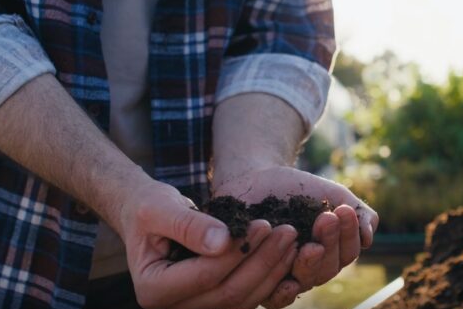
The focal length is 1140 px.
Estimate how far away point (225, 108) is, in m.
0.975
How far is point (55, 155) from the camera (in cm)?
80.5
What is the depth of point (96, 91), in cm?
90.2
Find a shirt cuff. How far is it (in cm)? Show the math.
Position in the image: (278, 82)
Endpoints: (221, 69), (327, 93)
Span in the image = √((327 − 221)² + (93 − 69)²) = 109 px
True span ≈ 9.5 cm
Distance from the camera = focal length × true span ÷ span in the image = 1140 × 9.5 ÷ 109 = 99.4 cm
